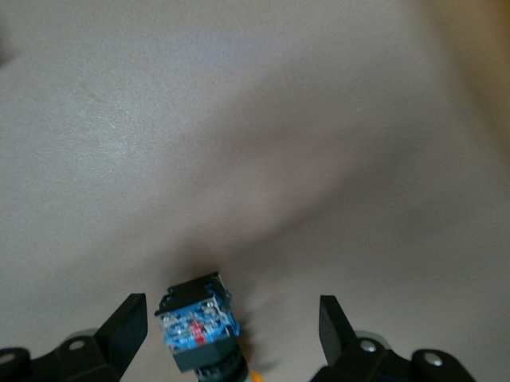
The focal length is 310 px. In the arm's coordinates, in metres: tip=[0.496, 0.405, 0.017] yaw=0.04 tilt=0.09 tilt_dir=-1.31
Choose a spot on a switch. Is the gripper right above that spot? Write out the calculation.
Switch: pixel (195, 329)
Spot straight below the gripper: (237, 284)
Gap right in the picture ≈ -0.020 m
Gap up in the picture ≈ -0.008 m
Picture right, in the arm's axes = (cos(yaw), sin(yaw)) = (cos(0.04), sin(0.04)) = (0.999, 0.040)
Picture up, in the arm's axes = (-sin(yaw), cos(yaw)) = (-0.040, 0.999)
Move = gap right × picture right + gap up × picture up = -0.020 × (0.999, 0.040) + (-0.008) × (-0.040, 0.999) = (-0.020, -0.009) m
Target = tip + move = (0.496, 0.405) + (-0.020, -0.009) = (0.476, 0.396) m
Length of the move = √((-0.020)² + (-0.009)²) = 0.022 m
Lined up (within 0.02 m)? 0.022 ≥ 0.02, so no
